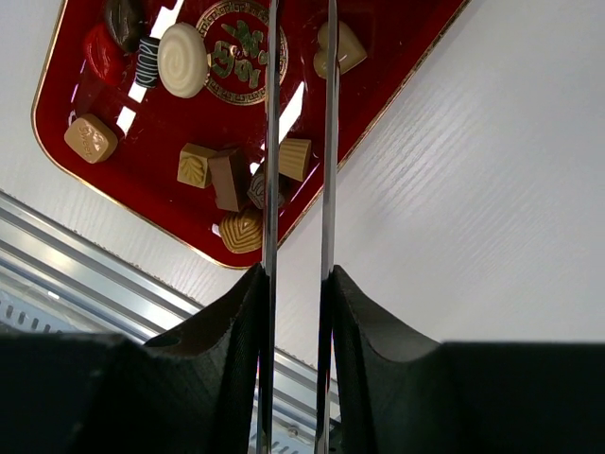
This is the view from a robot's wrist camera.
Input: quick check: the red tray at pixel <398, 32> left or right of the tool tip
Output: Right.
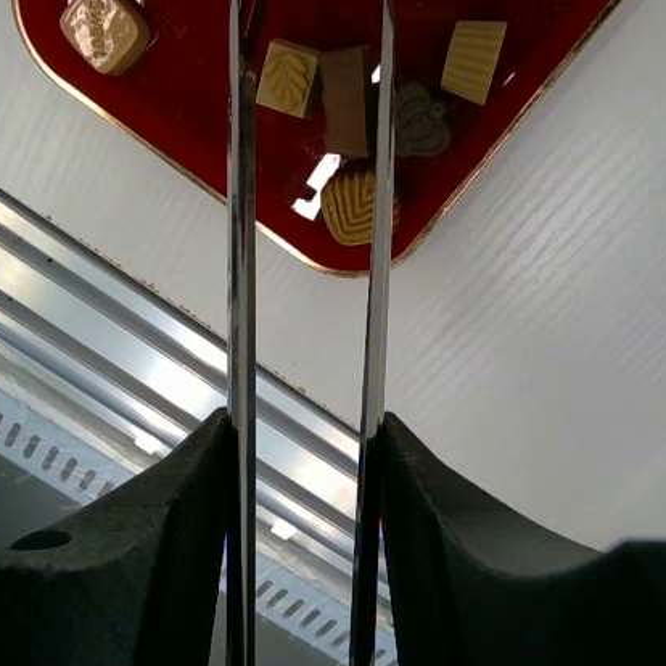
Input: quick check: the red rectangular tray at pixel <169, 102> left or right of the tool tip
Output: Left.
